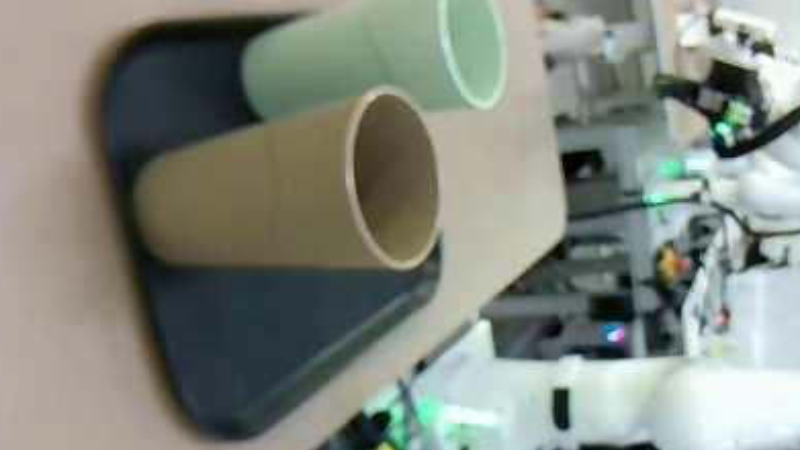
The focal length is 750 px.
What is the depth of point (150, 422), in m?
0.400
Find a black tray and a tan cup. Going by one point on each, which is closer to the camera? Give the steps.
Black tray: pixel (252, 338), depth ≈ 48.0 cm
Tan cup: pixel (326, 189), depth ≈ 31.5 cm
Depths: 31.5 < 48.0
Closer to the camera: tan cup
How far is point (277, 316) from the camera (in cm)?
50.2
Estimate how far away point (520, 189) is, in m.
0.902
